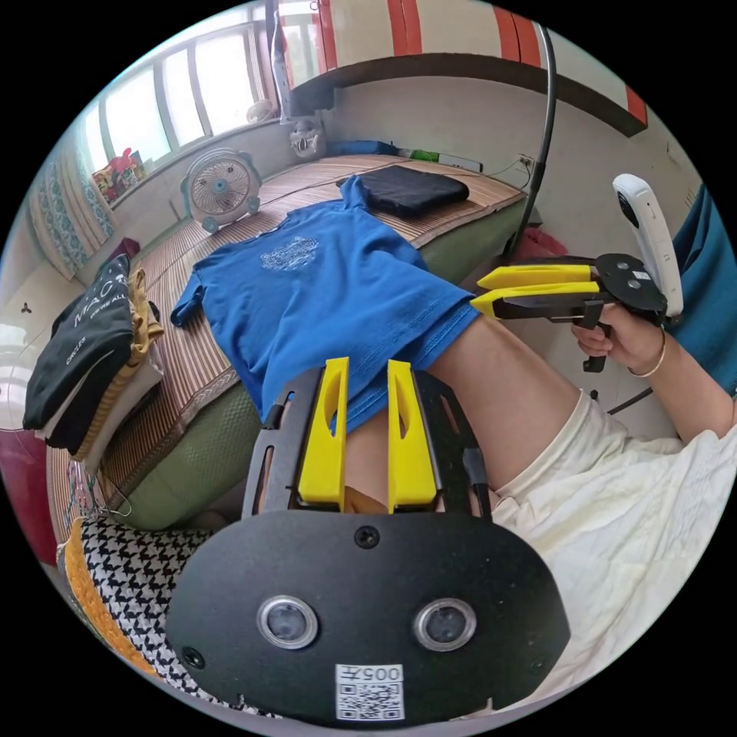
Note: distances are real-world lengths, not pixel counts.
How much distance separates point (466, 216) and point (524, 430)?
2.500ft

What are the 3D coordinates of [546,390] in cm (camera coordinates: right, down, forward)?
(23.4, 2.3, 23.2)

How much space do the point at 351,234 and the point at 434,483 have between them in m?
0.64

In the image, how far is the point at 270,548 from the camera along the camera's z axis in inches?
1.65

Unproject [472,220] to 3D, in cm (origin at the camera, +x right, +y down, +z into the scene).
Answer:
(36.6, -55.0, 62.0)

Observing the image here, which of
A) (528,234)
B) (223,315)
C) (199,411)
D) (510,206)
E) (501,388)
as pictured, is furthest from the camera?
(528,234)

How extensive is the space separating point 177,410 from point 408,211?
32.08 inches

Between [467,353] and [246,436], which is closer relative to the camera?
[467,353]

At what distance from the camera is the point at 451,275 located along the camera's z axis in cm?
59.4

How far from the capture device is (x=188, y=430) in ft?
1.11

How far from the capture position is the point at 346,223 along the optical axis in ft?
1.86

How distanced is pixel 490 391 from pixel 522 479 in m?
0.13

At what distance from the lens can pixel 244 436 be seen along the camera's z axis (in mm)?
381

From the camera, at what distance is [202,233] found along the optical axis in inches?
30.48

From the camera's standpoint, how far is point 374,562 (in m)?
0.04

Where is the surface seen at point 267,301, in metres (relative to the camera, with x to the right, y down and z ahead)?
(-0.240, -0.165, 0.453)

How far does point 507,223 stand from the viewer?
0.73 meters

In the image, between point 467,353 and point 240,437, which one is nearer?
point 467,353

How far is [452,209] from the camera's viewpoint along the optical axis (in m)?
0.64

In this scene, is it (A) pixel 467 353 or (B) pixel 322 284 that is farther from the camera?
(B) pixel 322 284

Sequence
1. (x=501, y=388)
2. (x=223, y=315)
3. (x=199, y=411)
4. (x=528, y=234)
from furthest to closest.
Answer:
(x=528, y=234) → (x=223, y=315) → (x=199, y=411) → (x=501, y=388)

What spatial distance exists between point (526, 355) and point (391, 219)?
24.00 inches

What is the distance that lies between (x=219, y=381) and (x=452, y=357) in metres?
0.43
